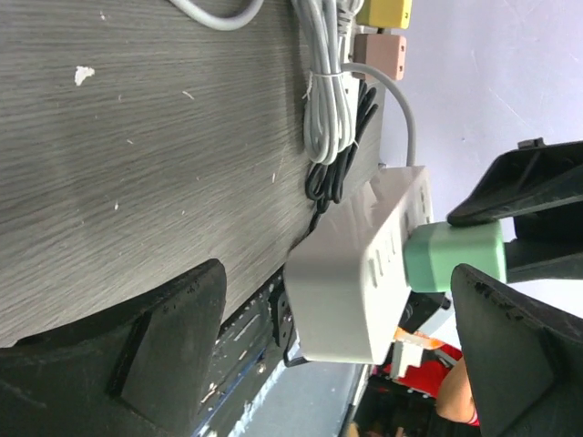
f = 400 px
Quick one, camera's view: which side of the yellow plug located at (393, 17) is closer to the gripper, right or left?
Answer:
left
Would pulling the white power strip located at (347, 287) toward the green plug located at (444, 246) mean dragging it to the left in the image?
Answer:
no
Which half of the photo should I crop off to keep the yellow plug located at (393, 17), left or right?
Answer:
left
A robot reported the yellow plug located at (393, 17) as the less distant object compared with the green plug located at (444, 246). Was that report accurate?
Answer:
no
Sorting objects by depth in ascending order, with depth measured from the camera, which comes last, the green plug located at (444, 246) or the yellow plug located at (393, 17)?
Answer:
the yellow plug
